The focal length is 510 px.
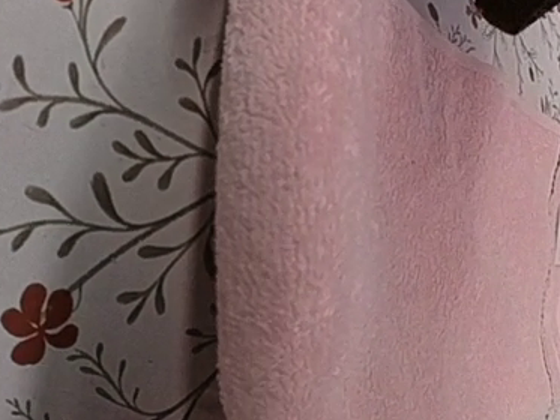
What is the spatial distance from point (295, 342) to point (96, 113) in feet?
0.22

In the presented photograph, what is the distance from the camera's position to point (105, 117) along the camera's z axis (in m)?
0.11

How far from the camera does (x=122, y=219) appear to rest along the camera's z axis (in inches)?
4.53

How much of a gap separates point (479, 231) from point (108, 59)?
156mm

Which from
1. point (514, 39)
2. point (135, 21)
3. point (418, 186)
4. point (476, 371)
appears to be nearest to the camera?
point (135, 21)

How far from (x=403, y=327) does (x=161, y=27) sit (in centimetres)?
12.0

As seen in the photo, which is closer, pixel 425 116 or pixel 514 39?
pixel 425 116

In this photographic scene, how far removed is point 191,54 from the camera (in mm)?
125

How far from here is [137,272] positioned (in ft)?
0.39

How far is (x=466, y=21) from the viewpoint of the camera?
0.687ft

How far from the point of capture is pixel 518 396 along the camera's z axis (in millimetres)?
230

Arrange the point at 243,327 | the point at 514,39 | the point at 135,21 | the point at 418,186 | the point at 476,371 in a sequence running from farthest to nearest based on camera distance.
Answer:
the point at 514,39
the point at 476,371
the point at 418,186
the point at 135,21
the point at 243,327

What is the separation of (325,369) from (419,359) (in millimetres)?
98

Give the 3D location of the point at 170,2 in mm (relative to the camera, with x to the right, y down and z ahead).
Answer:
(-28, -53, 121)

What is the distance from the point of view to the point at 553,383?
0.844 feet

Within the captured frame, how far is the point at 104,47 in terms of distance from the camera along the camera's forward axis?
111mm

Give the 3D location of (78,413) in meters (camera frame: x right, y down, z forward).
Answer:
(-0.047, 0.048, 0.107)

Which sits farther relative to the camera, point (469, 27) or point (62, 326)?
point (469, 27)

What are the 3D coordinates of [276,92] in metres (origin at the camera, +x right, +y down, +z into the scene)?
(-0.001, -0.022, 0.092)

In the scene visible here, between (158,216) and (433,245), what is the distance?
0.331ft

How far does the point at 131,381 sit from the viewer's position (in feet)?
0.38

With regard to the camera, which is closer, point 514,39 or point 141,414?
point 141,414
